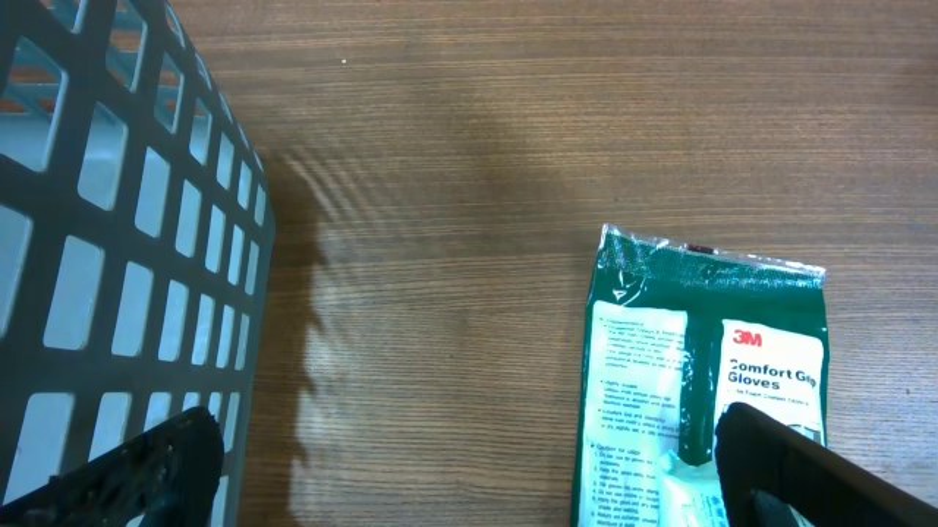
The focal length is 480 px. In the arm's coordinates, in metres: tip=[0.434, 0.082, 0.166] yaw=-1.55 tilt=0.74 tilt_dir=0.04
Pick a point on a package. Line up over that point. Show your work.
Package: at (705, 337)
Going straight down, the gripper lands at: (474, 415)
Error right in the picture ~ 0.127 m
Error up in the picture ~ 0.042 m
Picture right, in the arm's axes = (cos(yaw), sin(yaw)) = (cos(-1.55), sin(-1.55)) = (0.021, -1.000)
Picture up, in the arm's axes = (-sin(yaw), cos(yaw)) = (1.000, 0.021)
Move = error right * picture right + error up * picture up = 0.127 * (0.021, -1.000) + 0.042 * (1.000, 0.021) = (0.045, -0.126) m
Target = tip + move = (0.434, 0.082) + (0.045, -0.126) = (0.479, -0.044) m
Length of the move = sqrt(0.045**2 + (-0.126)**2) = 0.134 m
Lined up before moving (within 0.02 m)? 0.134 >= 0.02, so no
